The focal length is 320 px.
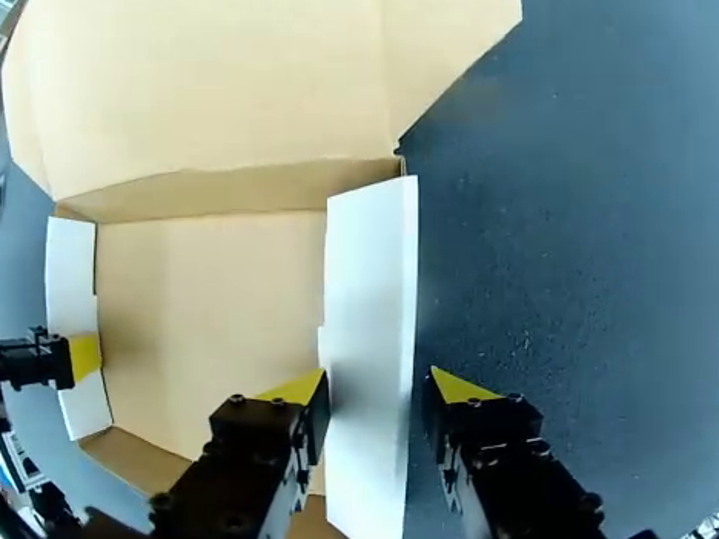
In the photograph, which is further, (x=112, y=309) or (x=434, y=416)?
(x=112, y=309)

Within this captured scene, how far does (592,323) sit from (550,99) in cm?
10.4

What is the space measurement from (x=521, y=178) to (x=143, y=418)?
0.799 feet

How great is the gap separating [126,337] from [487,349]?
0.20 m

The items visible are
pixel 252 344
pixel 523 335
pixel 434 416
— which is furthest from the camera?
pixel 252 344

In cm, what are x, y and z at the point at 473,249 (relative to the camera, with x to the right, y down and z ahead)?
(4.5, -0.8, 12.3)

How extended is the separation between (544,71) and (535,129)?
0.118 ft

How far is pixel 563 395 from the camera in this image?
113 mm

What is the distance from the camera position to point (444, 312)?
125 millimetres

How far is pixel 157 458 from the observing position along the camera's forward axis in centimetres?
14.6

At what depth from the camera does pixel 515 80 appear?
11.9 cm

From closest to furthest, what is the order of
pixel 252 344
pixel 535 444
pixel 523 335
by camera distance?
pixel 535 444, pixel 523 335, pixel 252 344

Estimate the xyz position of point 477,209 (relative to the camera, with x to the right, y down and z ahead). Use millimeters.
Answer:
(47, -24, 123)

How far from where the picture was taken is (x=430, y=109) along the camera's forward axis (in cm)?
12.6

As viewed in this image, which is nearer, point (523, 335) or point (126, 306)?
point (523, 335)

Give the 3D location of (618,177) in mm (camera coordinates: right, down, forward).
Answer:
(118, -42, 109)

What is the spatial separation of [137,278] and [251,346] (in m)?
0.09

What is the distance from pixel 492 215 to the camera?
0.12m

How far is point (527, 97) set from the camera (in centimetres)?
11.8

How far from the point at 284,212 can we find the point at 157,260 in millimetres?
81

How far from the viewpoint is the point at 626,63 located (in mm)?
105

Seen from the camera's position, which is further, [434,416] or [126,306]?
[126,306]

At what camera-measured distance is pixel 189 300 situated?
14.7cm
